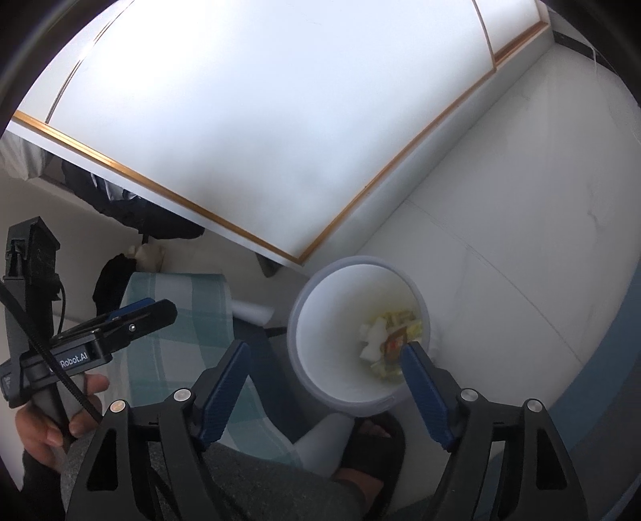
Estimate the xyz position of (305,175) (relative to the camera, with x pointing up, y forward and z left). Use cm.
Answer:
(17.2, 38.7, 3.6)

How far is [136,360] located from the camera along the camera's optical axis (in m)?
0.249

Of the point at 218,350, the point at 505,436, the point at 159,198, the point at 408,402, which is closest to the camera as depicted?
the point at 505,436

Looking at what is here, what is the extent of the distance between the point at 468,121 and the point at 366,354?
621 millimetres

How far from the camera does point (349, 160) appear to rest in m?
0.407

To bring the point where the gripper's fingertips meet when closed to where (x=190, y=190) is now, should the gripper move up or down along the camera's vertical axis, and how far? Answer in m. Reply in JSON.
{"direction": "up", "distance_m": 0.163}

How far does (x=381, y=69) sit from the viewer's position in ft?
0.971

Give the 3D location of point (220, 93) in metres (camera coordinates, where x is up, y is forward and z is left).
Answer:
(0.237, 0.228, 0.137)

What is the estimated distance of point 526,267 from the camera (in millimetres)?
374

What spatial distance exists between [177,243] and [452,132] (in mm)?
1629

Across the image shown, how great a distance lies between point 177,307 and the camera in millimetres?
375

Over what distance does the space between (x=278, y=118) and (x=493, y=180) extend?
1.601 feet

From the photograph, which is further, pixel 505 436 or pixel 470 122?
pixel 470 122

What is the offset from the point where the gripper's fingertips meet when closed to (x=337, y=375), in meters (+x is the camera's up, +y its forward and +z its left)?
(-0.117, 0.243, -0.017)

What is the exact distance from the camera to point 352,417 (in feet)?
1.483

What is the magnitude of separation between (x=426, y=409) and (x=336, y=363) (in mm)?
331

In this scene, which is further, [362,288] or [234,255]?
[234,255]

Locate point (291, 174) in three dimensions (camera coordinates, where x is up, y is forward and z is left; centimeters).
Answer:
(16.9, 37.4, 5.7)

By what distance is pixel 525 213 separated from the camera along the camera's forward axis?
15.52 inches

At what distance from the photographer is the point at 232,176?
1.064ft

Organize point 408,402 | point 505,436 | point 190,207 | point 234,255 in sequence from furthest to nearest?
point 234,255 > point 408,402 > point 190,207 > point 505,436

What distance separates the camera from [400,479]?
38.1 cm

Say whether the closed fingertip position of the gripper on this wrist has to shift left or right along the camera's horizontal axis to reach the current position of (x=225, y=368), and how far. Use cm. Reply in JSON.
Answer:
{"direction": "left", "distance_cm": 4.0}

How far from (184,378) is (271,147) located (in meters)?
0.361

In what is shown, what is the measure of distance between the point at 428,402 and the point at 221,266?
1023 mm

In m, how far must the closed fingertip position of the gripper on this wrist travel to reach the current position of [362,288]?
0.270
